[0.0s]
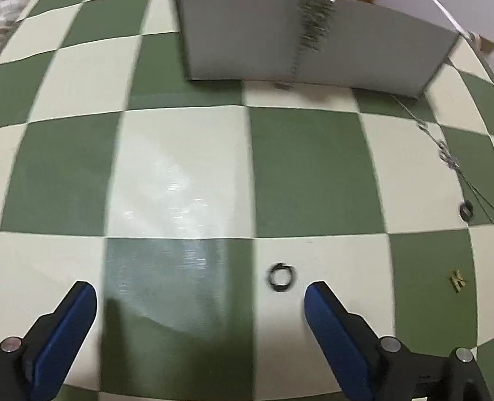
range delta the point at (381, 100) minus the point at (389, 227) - 3 cm
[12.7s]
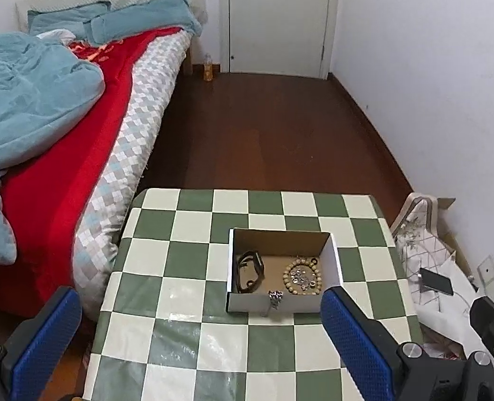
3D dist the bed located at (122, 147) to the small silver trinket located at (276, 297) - 57 cm
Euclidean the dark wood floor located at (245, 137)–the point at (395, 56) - 100 cm
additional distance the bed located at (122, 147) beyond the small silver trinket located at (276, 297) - 32 cm
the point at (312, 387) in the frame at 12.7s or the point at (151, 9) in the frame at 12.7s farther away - the point at (151, 9) in the frame at 12.7s
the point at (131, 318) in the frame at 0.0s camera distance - 12 cm
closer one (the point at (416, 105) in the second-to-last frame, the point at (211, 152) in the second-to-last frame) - the point at (211, 152) in the second-to-last frame
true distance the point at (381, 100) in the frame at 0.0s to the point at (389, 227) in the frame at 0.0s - 9 cm
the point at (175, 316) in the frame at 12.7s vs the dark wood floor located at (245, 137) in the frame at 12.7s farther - the dark wood floor located at (245, 137) in the frame at 12.7s
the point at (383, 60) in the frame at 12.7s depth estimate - 146 cm
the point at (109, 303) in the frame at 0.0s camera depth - 12 cm
